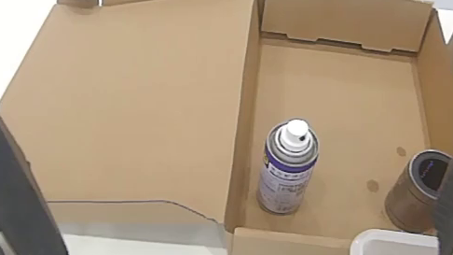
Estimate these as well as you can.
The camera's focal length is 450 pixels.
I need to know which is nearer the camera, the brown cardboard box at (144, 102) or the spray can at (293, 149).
The spray can sits closer.
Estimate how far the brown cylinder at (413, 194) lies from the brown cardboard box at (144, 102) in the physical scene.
approx 0.267 meters
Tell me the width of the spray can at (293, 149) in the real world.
Around 0.040 meters, I'd say.
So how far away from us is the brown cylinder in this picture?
The camera is 0.384 meters from the brown cylinder.
